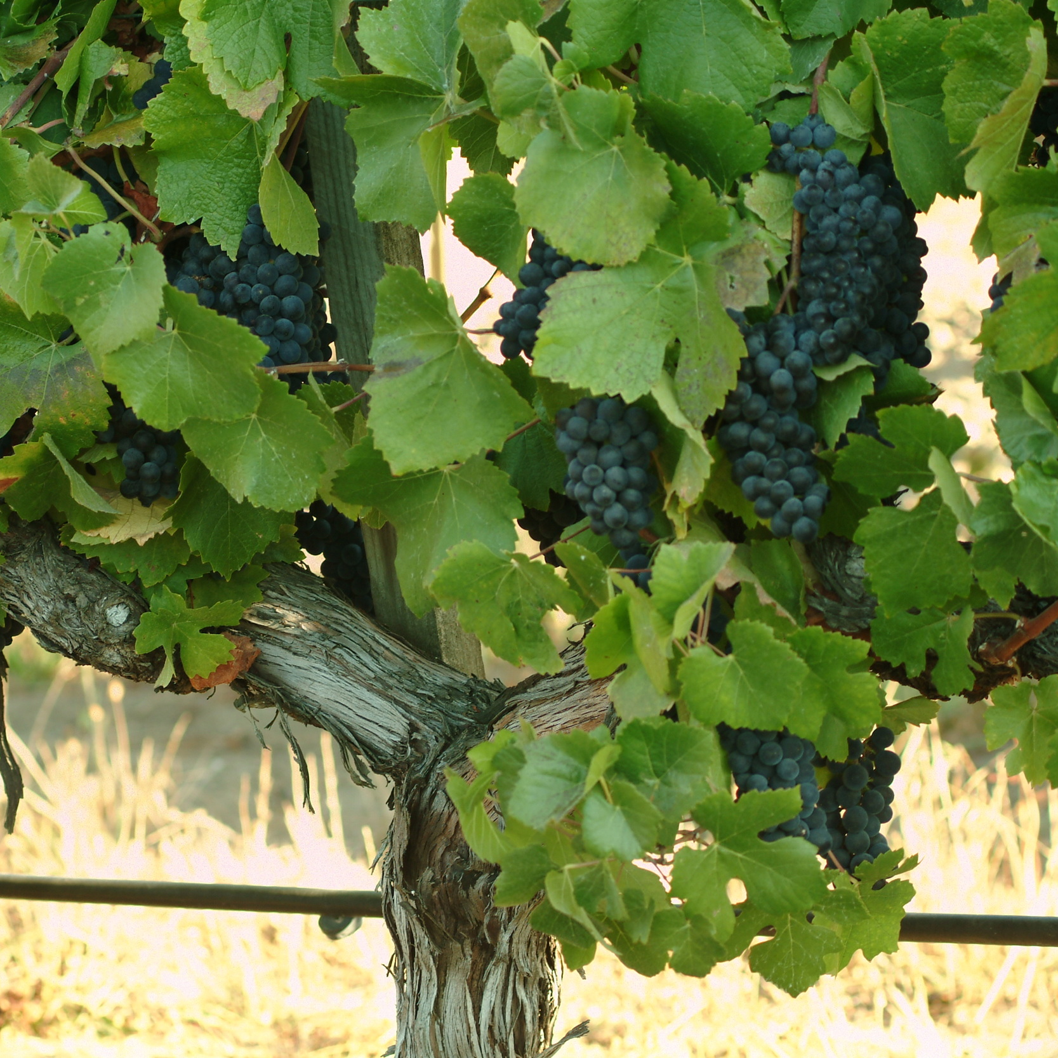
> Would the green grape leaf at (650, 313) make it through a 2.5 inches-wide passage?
No.
